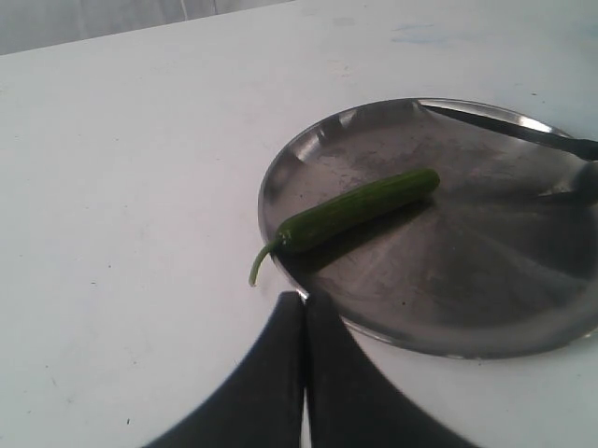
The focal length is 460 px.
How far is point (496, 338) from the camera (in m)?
0.248
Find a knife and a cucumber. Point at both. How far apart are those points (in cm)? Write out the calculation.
Knife: pixel (584, 148), depth ≈ 34.8 cm
Cucumber: pixel (362, 204), depth ≈ 30.8 cm
Difference across the image ≈ 17.6 cm
Depth difference = 34.8 - 30.8 = 4.0 cm
Distance = √(difference across the image² + depth difference²) = √(17.6² + 4.0²) = 18.0 cm
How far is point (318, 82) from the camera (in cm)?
50.9
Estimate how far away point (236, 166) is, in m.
0.395
